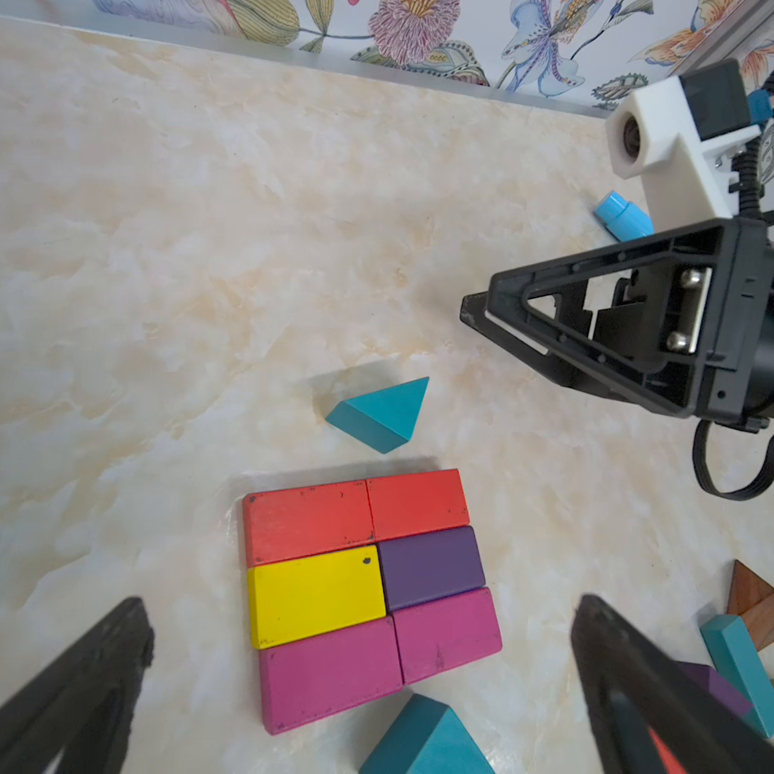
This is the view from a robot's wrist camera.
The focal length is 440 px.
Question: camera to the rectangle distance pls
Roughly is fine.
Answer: 19 cm.

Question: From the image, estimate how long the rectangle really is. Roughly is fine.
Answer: 6 cm.

